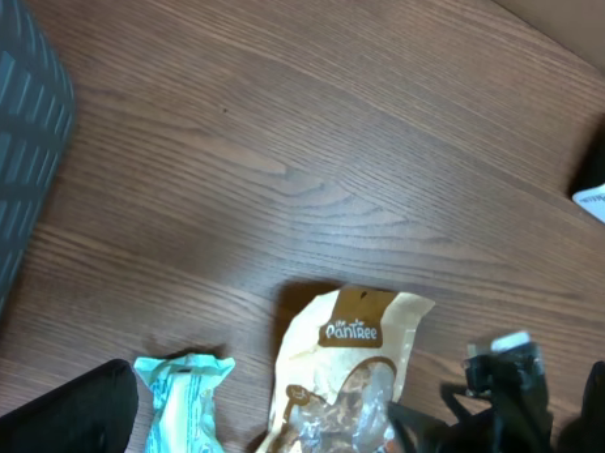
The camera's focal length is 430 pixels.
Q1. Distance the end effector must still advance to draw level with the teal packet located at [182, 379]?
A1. Something like 0.184 m.

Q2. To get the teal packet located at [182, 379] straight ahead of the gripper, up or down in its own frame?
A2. Shift down.

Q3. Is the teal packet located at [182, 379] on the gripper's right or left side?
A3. My answer: left.

